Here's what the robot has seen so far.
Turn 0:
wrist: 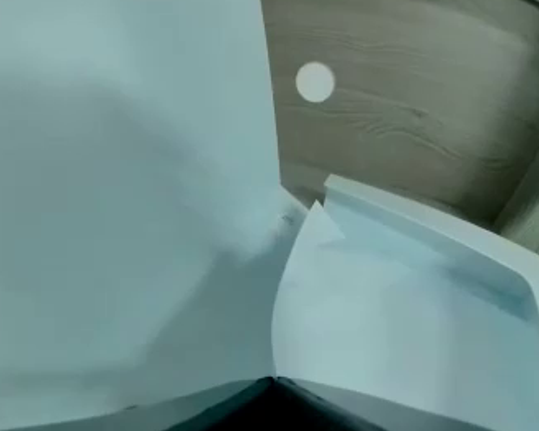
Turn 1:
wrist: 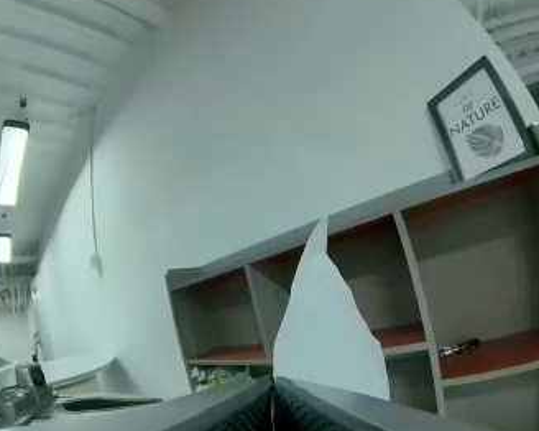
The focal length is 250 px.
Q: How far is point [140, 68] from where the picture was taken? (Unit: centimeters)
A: approx. 129.6 centimetres
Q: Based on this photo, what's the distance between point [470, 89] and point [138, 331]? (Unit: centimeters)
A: approx. 140.4 centimetres
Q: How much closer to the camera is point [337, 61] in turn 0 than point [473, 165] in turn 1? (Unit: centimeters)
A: 8.3 centimetres
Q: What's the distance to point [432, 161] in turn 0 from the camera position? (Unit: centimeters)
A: approx. 28.9 centimetres
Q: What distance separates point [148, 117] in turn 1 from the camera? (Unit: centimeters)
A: approx. 112.2 centimetres
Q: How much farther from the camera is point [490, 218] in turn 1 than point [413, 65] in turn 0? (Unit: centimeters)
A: 12.1 centimetres
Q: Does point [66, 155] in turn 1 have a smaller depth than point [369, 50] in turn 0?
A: no
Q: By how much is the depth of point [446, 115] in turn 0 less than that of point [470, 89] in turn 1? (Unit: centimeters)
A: 10.0 centimetres
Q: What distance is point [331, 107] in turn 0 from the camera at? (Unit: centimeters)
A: approx. 31.1 centimetres
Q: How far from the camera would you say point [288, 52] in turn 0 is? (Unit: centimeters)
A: approx. 29.1 centimetres
